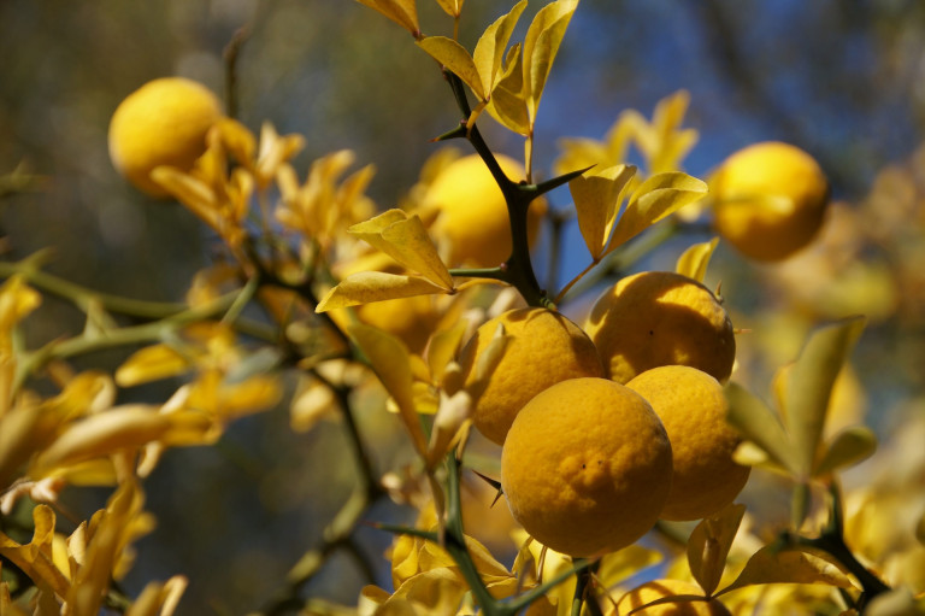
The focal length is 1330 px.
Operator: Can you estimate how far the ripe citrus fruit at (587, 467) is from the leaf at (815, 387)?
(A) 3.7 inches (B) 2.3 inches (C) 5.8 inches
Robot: (B) 2.3 inches
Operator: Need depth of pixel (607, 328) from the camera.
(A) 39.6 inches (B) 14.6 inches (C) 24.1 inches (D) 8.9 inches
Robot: (B) 14.6 inches
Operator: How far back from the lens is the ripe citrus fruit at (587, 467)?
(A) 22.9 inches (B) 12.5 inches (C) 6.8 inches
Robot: (B) 12.5 inches
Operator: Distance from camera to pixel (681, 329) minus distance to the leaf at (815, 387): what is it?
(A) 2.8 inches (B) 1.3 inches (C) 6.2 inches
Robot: (A) 2.8 inches
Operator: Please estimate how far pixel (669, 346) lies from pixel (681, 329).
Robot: 0.2 inches.
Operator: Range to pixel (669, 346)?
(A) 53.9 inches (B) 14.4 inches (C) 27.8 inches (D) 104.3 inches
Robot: (B) 14.4 inches
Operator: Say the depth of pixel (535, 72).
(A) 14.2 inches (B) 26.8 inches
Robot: (A) 14.2 inches
